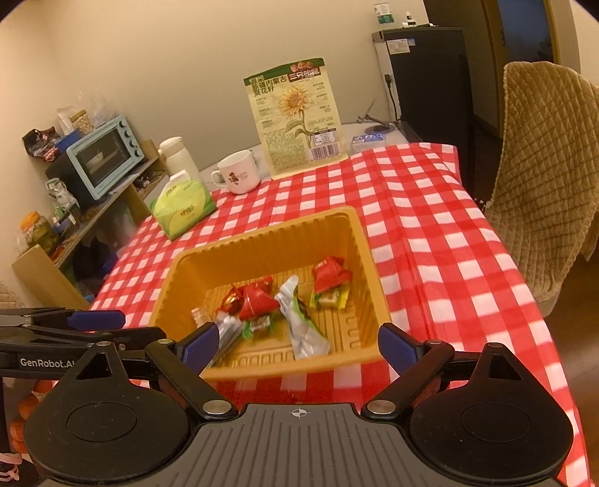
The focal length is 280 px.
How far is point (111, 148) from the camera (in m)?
1.12
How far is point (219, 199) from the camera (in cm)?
66.2
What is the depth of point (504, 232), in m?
0.73
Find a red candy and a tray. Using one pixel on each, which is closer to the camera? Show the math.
Red candy: pixel (329, 274), depth: about 33.1 cm
Tray: pixel (281, 251), depth: about 38.7 cm
Comparison: 33.1 < 38.7
Closer to the camera: red candy
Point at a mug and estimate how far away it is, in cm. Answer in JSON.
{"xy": [238, 169], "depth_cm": 60.6}
